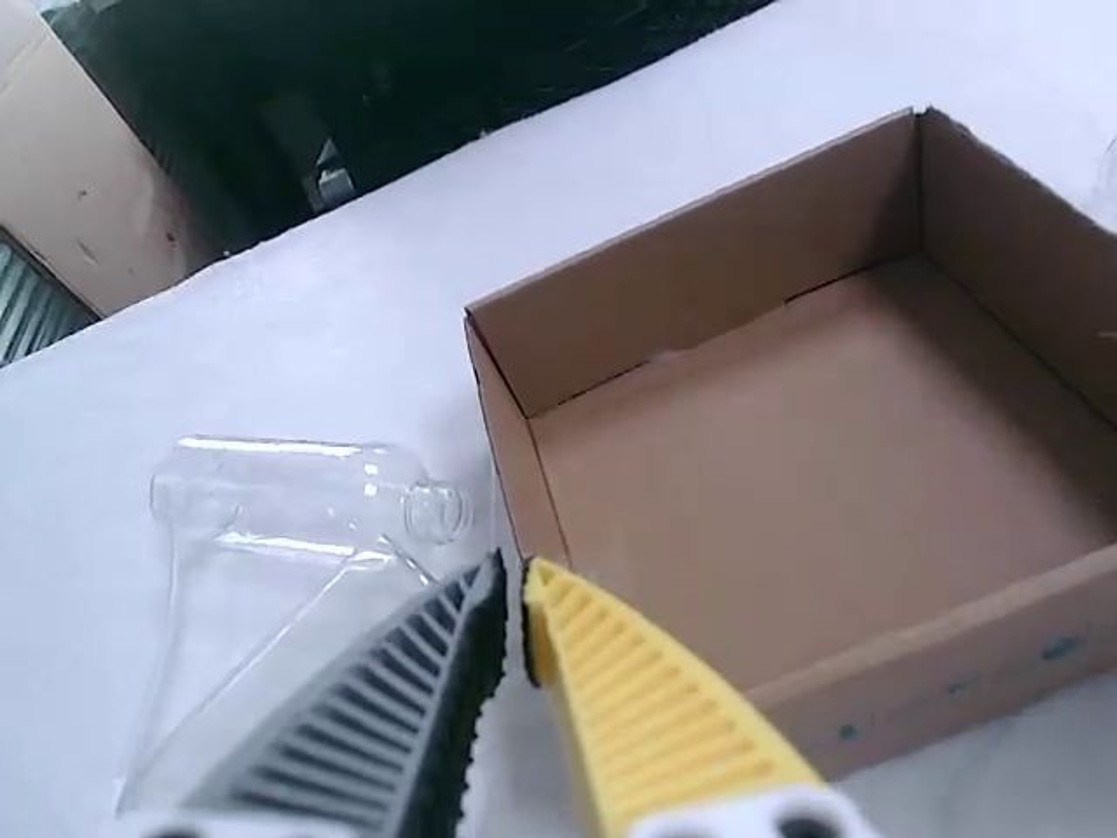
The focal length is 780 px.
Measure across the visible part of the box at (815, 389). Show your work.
Physical span ≈ 15.5 cm
Edge pixels: (727, 188), (964, 727)
Span in pixels = √((964 - 727)² + (727 - 188)²) = 589 px
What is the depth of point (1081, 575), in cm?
13.3
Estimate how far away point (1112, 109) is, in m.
0.294
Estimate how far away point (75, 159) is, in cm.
89.9
